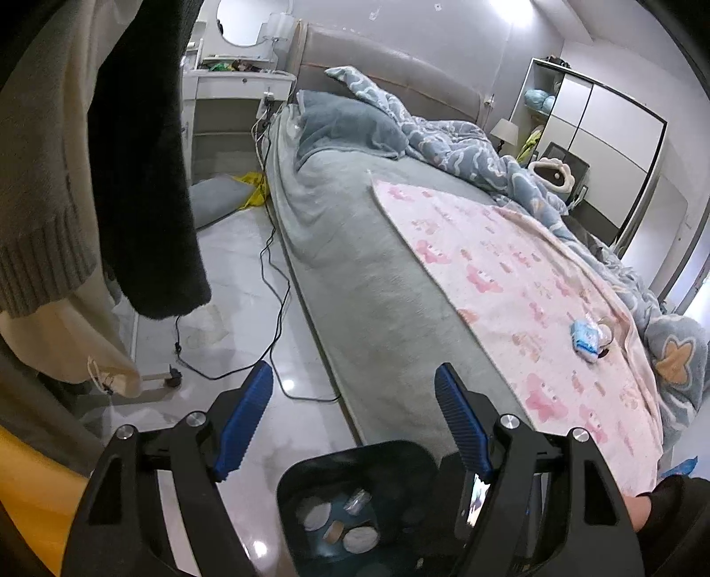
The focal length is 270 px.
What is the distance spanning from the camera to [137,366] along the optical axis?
20.91 inches

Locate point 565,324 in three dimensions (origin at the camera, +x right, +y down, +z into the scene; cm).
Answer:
(36.5, 5.1, 36.3)

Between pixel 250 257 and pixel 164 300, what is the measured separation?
2.074 ft

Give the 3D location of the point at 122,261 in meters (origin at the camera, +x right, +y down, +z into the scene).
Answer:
(-0.334, -0.047, 0.289)

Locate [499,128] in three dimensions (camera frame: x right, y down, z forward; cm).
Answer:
(133.5, -150.6, 188.6)

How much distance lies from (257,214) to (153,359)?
0.834 meters

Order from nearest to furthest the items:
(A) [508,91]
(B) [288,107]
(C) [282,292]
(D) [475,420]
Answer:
(D) [475,420] < (C) [282,292] < (B) [288,107] < (A) [508,91]

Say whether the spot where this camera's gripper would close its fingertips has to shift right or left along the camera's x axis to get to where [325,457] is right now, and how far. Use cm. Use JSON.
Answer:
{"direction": "left", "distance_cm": 3.3}

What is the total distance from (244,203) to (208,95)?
608mm

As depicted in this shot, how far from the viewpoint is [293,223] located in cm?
82.0

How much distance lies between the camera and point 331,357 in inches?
23.66

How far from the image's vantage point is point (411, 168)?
32.13 inches

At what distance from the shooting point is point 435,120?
1.572 meters

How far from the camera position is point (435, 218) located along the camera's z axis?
510 mm

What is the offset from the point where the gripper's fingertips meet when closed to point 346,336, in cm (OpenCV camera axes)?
(-1.3, 4.8, 40.3)

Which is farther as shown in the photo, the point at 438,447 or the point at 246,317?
the point at 246,317

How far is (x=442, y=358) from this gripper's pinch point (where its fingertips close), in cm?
23.5

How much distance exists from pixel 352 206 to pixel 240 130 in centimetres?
119.7

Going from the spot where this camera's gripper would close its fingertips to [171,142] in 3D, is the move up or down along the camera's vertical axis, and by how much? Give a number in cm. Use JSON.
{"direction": "up", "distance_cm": 21.1}

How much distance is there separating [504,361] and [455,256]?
0.198m

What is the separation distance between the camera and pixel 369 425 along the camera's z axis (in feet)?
1.534

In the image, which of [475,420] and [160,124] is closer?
[475,420]

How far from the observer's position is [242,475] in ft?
1.480

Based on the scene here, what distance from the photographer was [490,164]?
853 mm

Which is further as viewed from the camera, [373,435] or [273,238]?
[273,238]

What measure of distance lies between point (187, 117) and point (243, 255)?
80.7 centimetres

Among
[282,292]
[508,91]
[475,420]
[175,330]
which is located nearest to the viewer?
[475,420]
